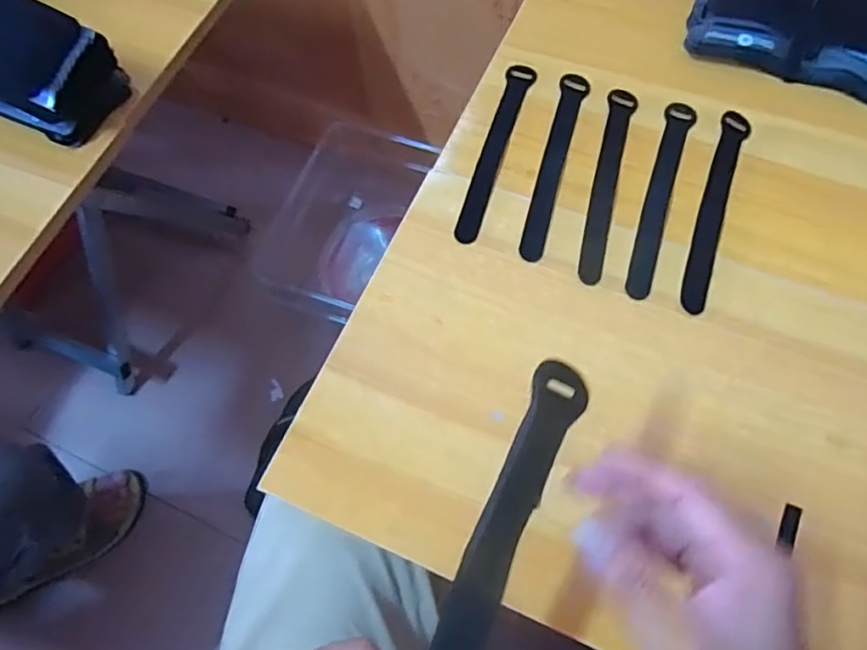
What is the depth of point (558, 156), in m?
0.504
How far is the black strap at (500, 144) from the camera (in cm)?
51.8
